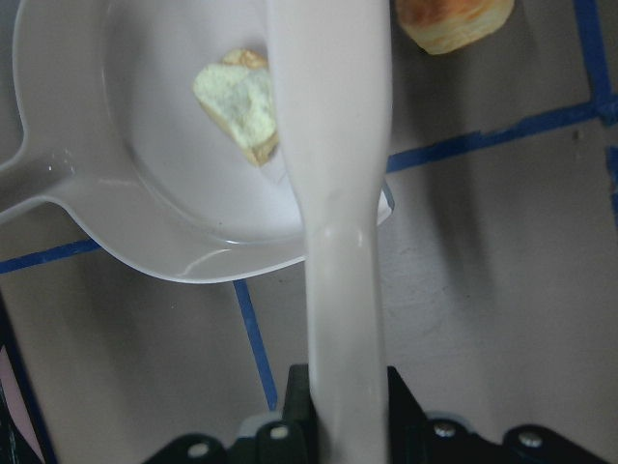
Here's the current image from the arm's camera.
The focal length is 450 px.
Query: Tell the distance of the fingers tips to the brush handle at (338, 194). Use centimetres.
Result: 7.4
